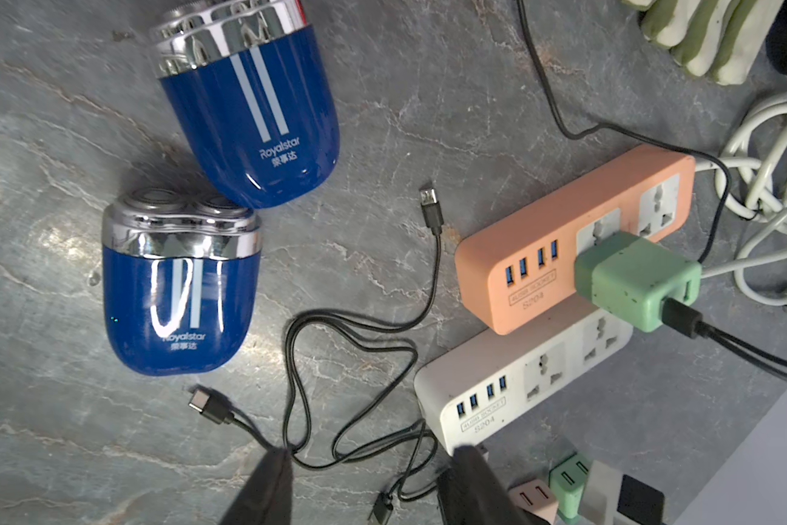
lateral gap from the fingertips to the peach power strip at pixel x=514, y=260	right by 3.1 inches
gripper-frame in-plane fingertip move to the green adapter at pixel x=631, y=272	right by 5.5 inches, down by 0.9 inches
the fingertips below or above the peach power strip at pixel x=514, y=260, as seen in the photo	below
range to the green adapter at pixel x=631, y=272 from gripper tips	7.3 inches
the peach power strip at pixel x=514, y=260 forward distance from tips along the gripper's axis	5.0 inches
